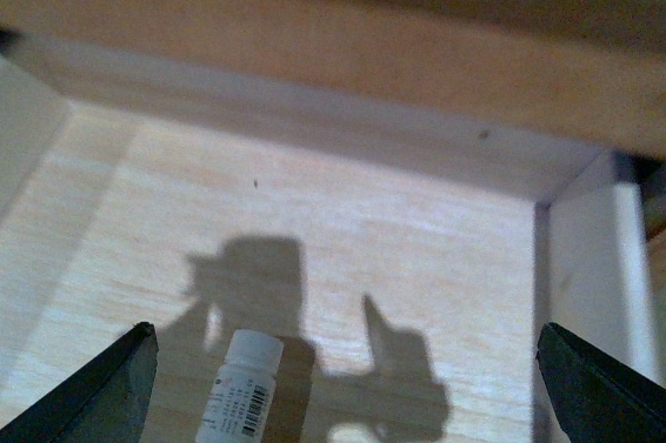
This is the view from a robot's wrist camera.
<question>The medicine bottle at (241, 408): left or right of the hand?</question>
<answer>left</answer>
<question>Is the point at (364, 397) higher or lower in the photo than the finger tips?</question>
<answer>lower</answer>
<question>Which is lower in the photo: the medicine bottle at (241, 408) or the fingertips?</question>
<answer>the medicine bottle at (241, 408)</answer>
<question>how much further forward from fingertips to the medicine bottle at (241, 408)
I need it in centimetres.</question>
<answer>6.8 cm</answer>
